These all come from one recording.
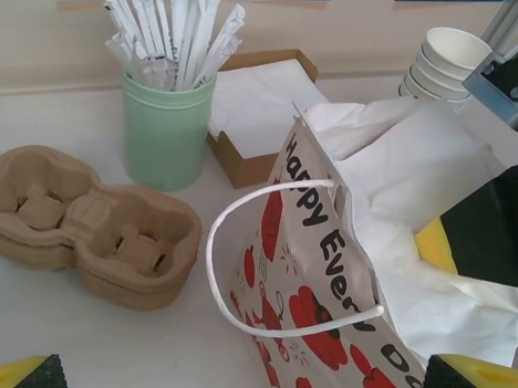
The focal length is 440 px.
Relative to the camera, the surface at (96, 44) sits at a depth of 0.632 m.
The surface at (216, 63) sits 0.445 m from the camera.
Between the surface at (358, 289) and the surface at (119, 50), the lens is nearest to the surface at (358, 289).
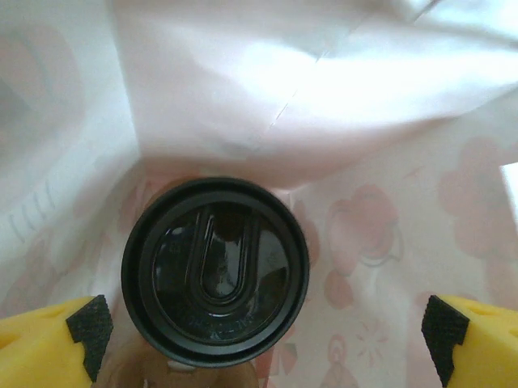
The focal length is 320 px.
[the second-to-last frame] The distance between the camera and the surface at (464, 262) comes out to 0.252 m.
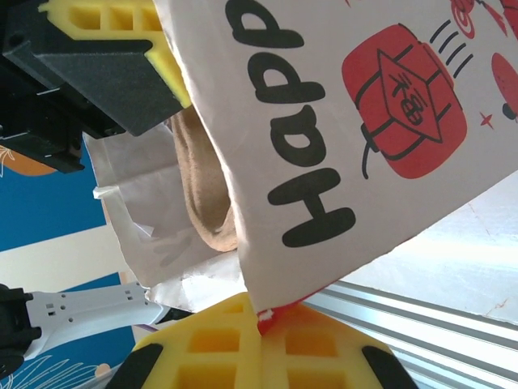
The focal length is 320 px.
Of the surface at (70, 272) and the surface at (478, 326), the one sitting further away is the surface at (70, 272).
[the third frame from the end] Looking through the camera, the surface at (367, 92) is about 0.798 m away.
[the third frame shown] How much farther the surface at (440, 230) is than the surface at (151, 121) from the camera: 0.140 m.
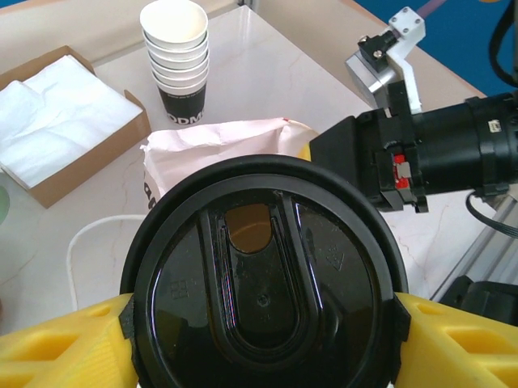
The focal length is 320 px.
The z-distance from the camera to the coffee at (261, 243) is 0.096 m.
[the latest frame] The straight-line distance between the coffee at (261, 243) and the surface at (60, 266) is 0.447 m.
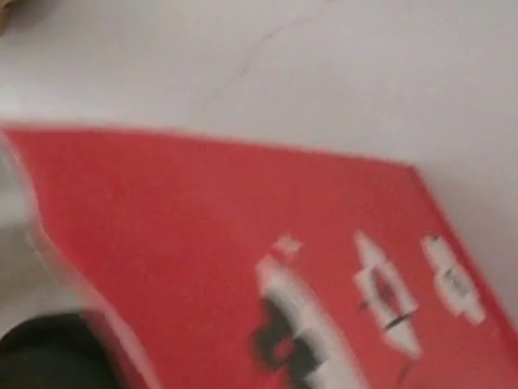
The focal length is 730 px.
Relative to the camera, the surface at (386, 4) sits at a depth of 0.345 m.
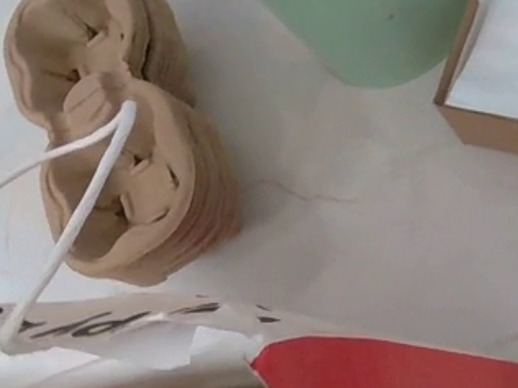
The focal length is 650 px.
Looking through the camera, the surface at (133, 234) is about 0.357 m away.
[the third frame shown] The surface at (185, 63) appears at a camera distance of 0.070 m.
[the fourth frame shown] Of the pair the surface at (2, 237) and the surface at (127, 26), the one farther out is the surface at (127, 26).
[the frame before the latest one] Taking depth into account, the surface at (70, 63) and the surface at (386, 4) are 0.184 m apart.
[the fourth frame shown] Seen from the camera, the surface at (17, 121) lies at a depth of 0.484 m.
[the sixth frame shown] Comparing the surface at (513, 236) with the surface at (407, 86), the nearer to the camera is the surface at (513, 236).
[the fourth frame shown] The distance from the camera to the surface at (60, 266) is 0.437 m.
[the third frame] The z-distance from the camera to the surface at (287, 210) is 0.070 m.
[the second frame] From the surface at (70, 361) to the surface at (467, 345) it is 0.096 m.
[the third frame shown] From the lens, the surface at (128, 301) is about 0.458 m away.
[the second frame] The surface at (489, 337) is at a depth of 0.068 m.
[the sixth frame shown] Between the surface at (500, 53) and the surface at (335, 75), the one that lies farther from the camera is the surface at (335, 75).
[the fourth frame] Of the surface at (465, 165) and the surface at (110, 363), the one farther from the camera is the surface at (465, 165).
